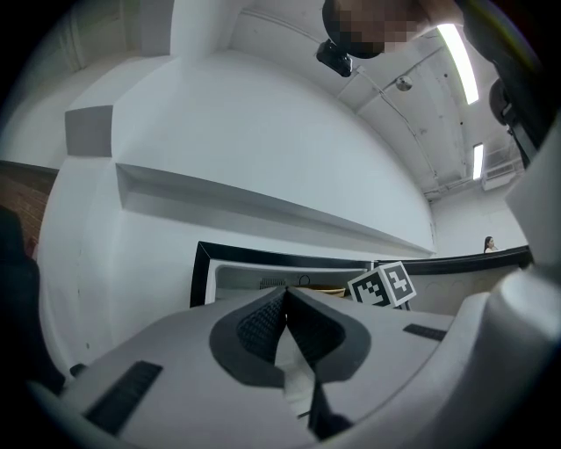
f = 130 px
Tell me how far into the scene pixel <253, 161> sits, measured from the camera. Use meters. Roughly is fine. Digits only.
0.55
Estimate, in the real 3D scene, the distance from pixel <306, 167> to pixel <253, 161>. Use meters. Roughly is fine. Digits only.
0.29
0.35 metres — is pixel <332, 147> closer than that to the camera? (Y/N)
N
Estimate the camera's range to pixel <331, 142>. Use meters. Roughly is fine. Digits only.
0.84
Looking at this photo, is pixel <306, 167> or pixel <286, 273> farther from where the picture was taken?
pixel <306, 167>
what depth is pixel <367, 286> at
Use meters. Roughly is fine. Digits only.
0.19
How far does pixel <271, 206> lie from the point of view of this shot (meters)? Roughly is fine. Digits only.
0.66
